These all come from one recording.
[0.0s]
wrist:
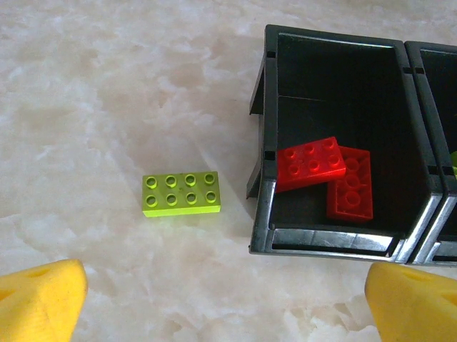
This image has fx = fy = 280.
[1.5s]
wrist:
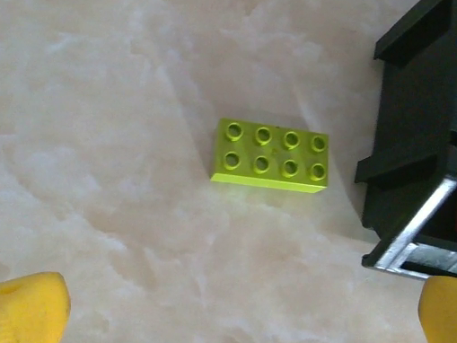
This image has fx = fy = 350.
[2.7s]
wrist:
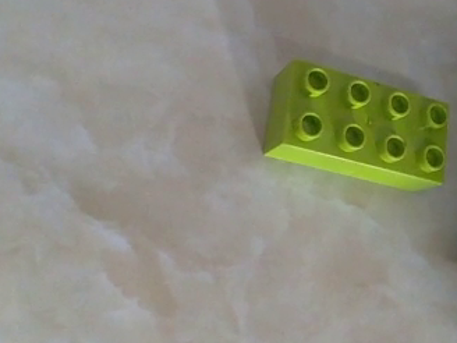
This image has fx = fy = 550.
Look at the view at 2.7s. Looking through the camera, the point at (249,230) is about 19 cm away.
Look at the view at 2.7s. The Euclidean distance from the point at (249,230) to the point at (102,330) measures 6 cm.
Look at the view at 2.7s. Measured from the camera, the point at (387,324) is 20 cm away.
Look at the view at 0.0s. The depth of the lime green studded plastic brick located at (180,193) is 23 cm.
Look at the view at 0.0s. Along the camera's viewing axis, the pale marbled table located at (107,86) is 29 cm out.
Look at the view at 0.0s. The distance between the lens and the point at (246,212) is 25 cm.
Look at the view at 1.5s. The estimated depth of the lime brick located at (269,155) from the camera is 19 cm.
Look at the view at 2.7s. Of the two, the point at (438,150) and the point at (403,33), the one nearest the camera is the point at (438,150).
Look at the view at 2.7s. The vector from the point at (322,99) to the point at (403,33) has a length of 6 cm.
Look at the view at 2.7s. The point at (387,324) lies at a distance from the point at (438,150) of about 7 cm.
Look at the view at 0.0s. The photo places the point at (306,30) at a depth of 24 cm.
